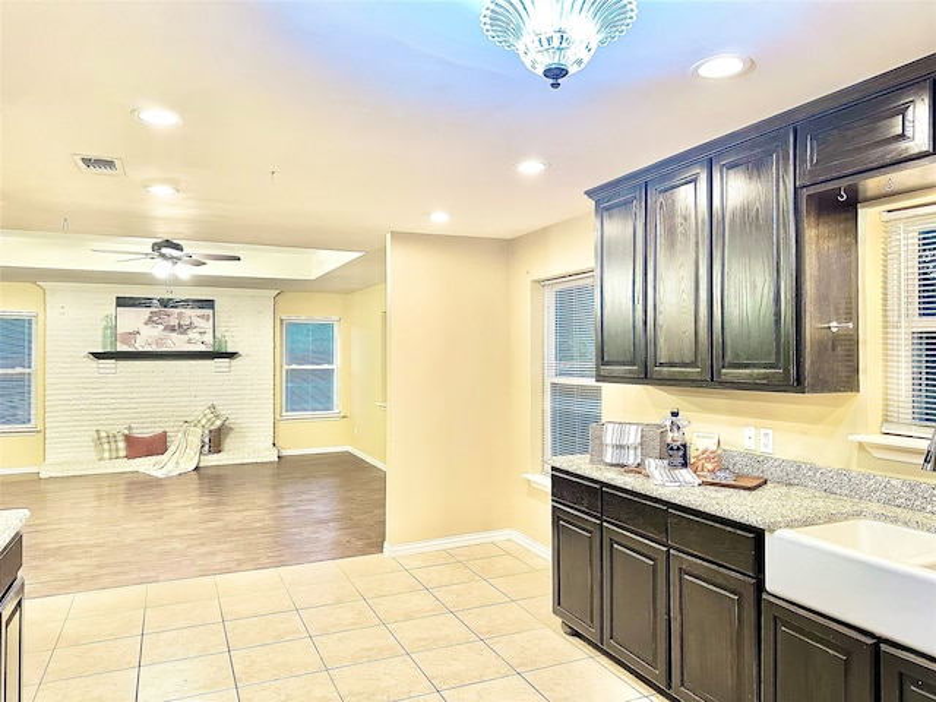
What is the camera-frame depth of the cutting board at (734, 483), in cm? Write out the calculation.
Opposite edges: (700, 479), (765, 484)
Actual size across the line of sight ≈ 28.5 cm
Size in the image = √((765 − 700)² + (484 − 479)²) = 65 px
Focal length ≈ 650 px
Distance from the camera = focal length × actual size ÷ size in the image = 650 × 28.5 ÷ 65 = 285.0 cm
